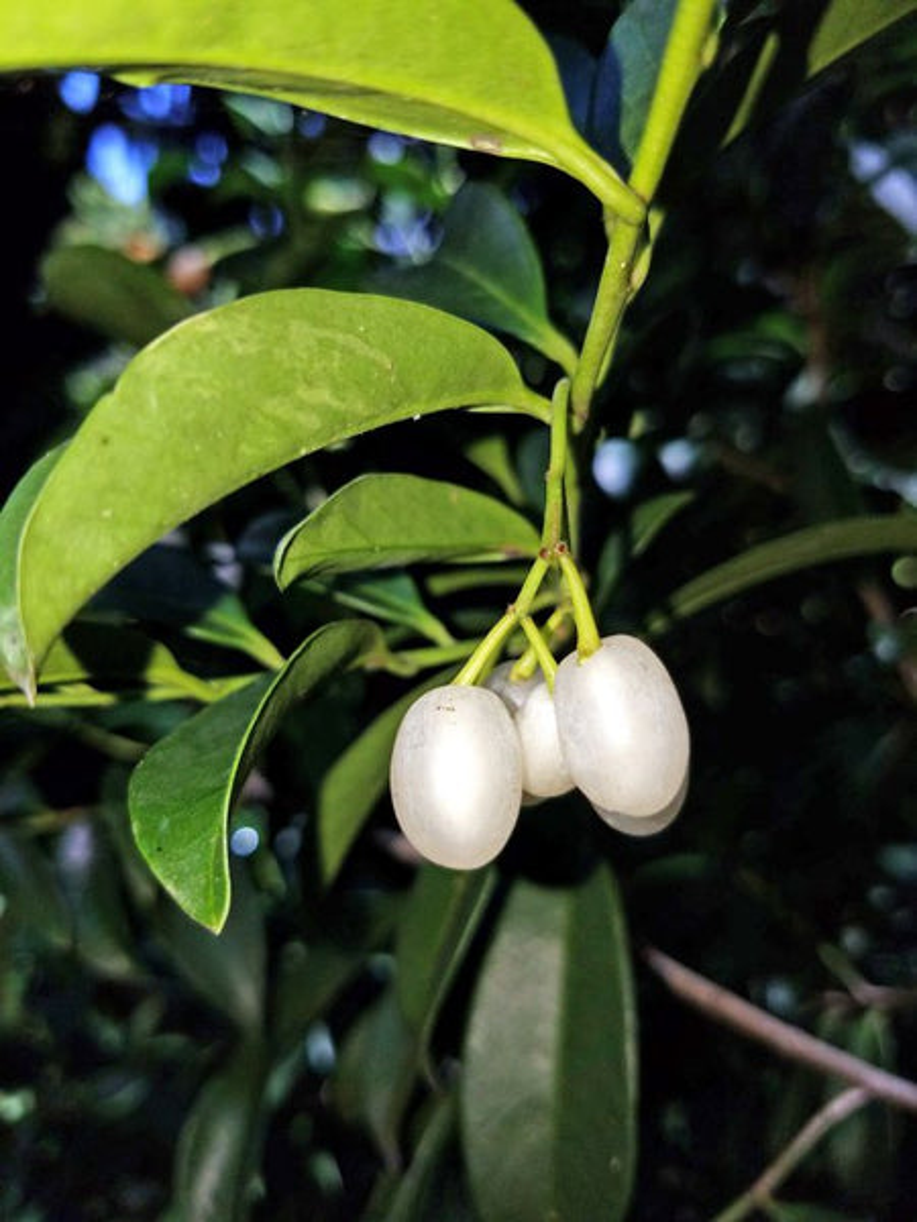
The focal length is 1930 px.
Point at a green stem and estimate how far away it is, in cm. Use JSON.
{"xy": [604, 316], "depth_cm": 16.0}
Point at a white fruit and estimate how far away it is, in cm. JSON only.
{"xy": [622, 730], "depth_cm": 16.3}
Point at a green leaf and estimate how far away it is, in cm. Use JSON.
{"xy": [219, 770], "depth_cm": 16.4}
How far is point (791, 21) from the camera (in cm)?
17.9
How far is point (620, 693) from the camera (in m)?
0.164
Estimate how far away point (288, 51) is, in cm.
14.4
